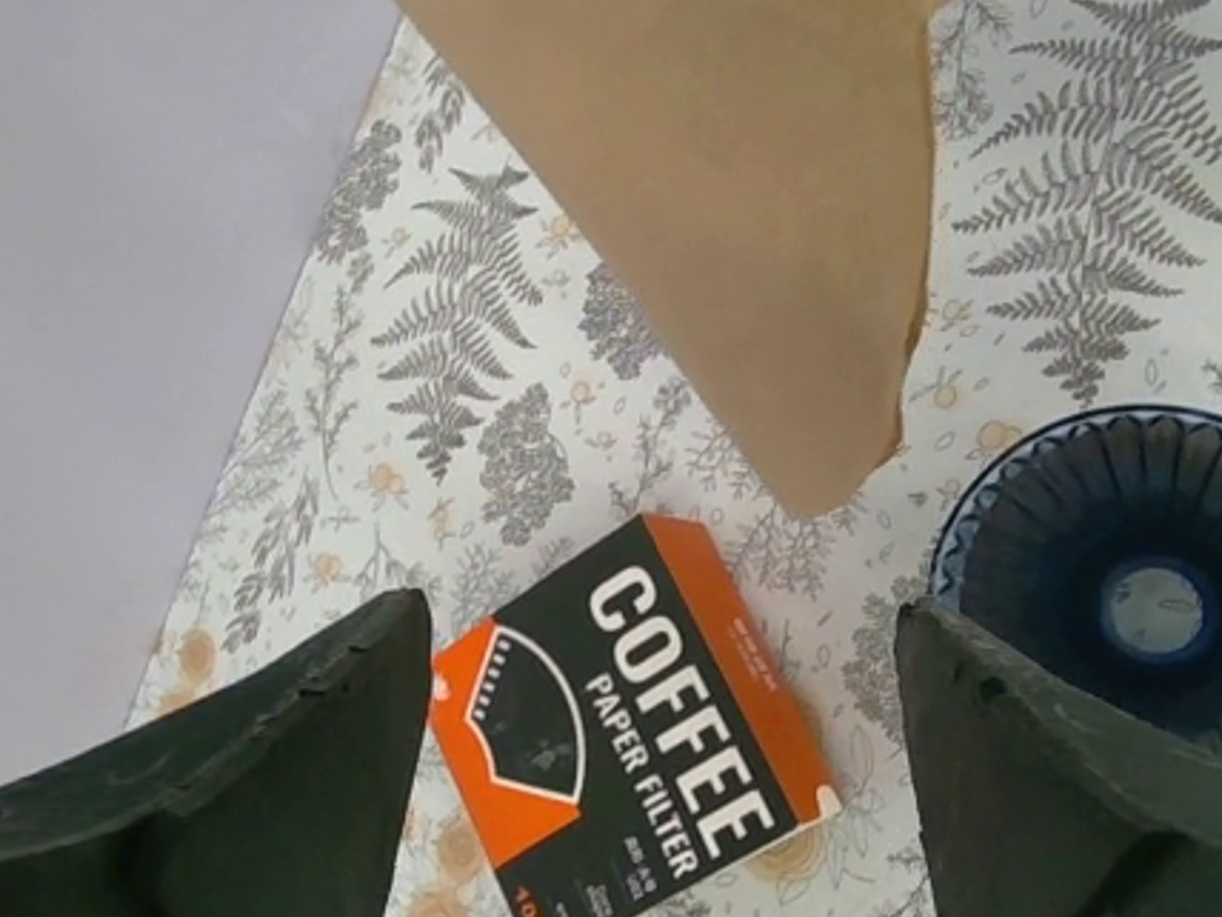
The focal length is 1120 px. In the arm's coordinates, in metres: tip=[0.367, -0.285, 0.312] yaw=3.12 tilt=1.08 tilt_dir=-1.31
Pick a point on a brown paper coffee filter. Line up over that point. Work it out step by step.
Brown paper coffee filter: pixel (683, 4)
Spot straight below the gripper: (1036, 641)
Error right in the image ≈ 0.028 m (measured parallel to the ground, though from here the point appears left of the landing spot)
Error up in the image ≈ 0.057 m
Image right, in the arm's axes = (cos(yaw), sin(yaw)) = (cos(3.12), sin(3.12)) = (-1.000, 0.022)
Image up, in the arm's axes = (-sin(yaw), cos(yaw)) = (-0.022, -1.000)
Move = error right × image right + error up × image up = 0.028 × (-1.000, 0.022) + 0.057 × (-0.022, -1.000) = (-0.029, -0.056) m
Goal = tip + move = (0.367, -0.285) + (-0.029, -0.056) = (0.338, -0.341) m
Length of the move = √((-0.029)² + (-0.056)²) = 0.063 m
Lined up before moving (within 0.02 m)? 0.063 ≥ 0.02, so no
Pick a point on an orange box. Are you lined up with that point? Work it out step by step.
Orange box: pixel (620, 732)
Spot straight below the gripper: (1036, 641)
Error right in the image ≈ -0.141 m
Error up in the image ≈ -0.035 m
Image right, in the arm's axes = (cos(yaw), sin(yaw)) = (cos(3.12), sin(3.12)) = (-1.000, 0.022)
Image up, in the arm's axes = (-sin(yaw), cos(yaw)) = (-0.022, -1.000)
Move = error right × image right + error up × image up = -0.141 × (-1.000, 0.022) + (-0.035) × (-0.022, -1.000) = (0.142, 0.032) m
Goal = tip + move = (0.367, -0.285) + (0.142, 0.032) = (0.509, -0.253) m
Length of the move = √(0.142² + 0.032²) = 0.146 m
Lined up (within 0.02 m)? 0.146 ≥ 0.02, so no
